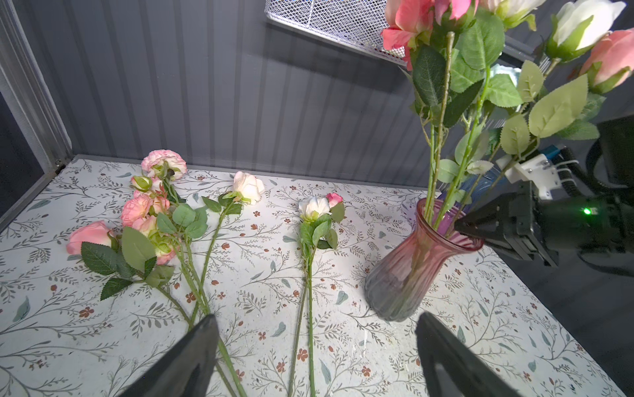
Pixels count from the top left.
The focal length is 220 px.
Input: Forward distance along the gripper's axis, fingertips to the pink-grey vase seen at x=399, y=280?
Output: 8.5 inches
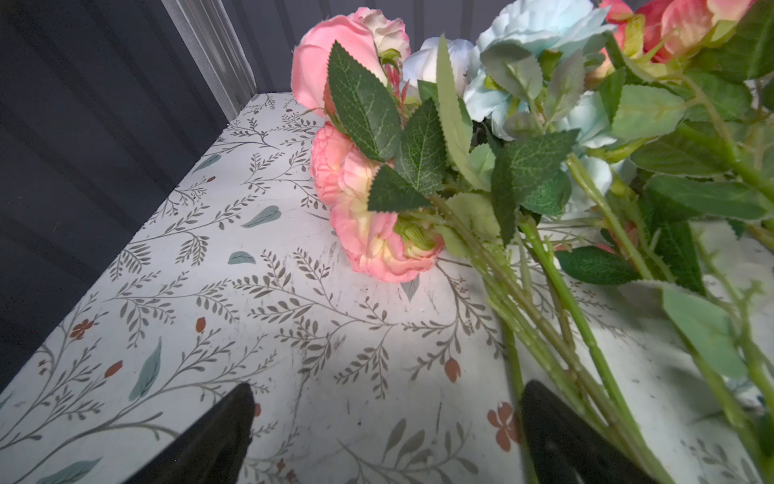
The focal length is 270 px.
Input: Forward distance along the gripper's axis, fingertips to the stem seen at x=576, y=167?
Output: 3.5 inches
